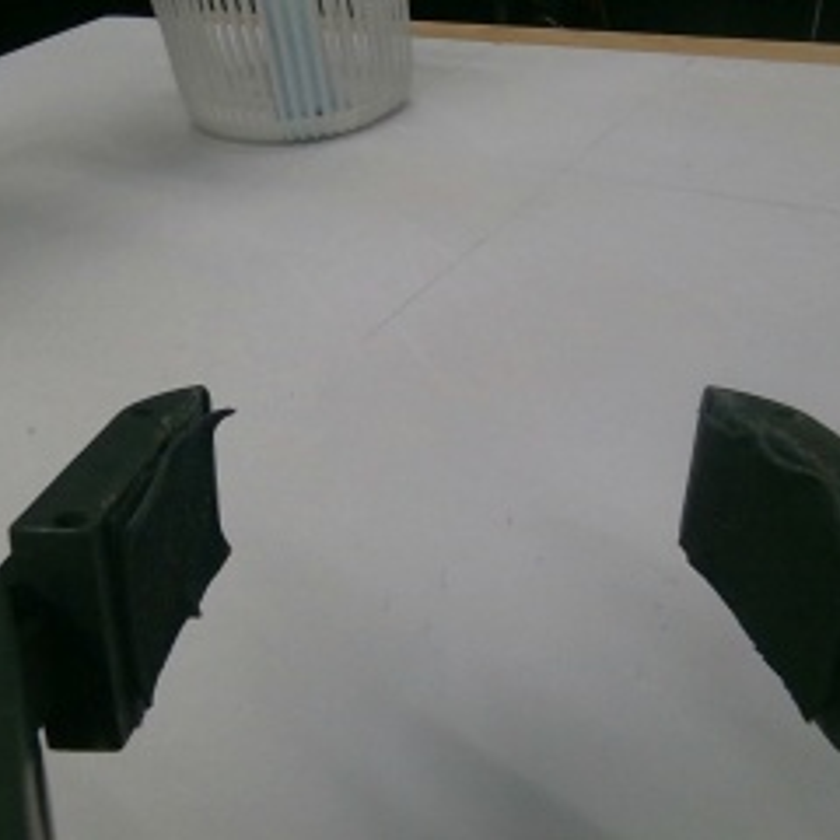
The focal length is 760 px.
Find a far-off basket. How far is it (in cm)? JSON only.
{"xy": [285, 64], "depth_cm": 33.8}
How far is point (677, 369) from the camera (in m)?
0.21
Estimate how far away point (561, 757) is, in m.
0.14
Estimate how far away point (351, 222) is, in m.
0.30
